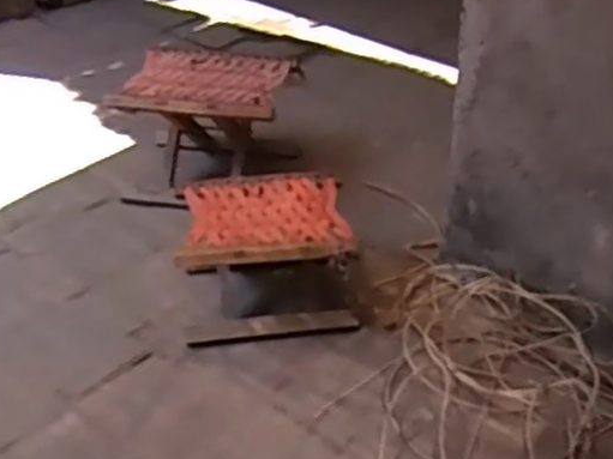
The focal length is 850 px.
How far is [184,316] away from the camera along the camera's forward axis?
146.1 cm

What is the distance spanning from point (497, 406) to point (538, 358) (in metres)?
0.14

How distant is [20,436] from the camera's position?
1.25 metres

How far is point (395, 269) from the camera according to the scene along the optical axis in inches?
63.79

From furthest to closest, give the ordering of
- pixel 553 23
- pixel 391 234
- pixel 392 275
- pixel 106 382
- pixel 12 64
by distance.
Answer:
1. pixel 12 64
2. pixel 391 234
3. pixel 392 275
4. pixel 106 382
5. pixel 553 23

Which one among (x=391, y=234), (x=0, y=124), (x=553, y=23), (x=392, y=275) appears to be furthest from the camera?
(x=0, y=124)

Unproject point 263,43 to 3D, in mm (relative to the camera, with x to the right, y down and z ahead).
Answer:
(-135, -582, 2664)

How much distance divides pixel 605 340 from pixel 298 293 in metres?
0.52

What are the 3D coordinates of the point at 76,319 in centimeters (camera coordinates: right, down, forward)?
(-39.8, 15.6, 148.6)

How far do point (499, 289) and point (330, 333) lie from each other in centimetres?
29.9

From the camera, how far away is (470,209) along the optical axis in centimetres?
147.9

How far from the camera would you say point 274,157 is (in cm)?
190.9

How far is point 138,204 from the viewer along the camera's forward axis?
1758 millimetres

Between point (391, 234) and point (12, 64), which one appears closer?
point (391, 234)

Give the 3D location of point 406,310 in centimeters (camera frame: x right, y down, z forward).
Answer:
(17.1, 14.0, 145.8)

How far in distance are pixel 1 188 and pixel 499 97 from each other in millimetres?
1066

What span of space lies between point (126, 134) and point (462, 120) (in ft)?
3.02

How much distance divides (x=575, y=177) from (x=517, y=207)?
0.412 ft

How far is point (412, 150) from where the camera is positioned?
6.765 ft

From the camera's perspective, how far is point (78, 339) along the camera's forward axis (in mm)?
1454

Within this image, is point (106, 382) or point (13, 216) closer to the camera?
point (106, 382)

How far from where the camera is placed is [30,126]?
2082mm
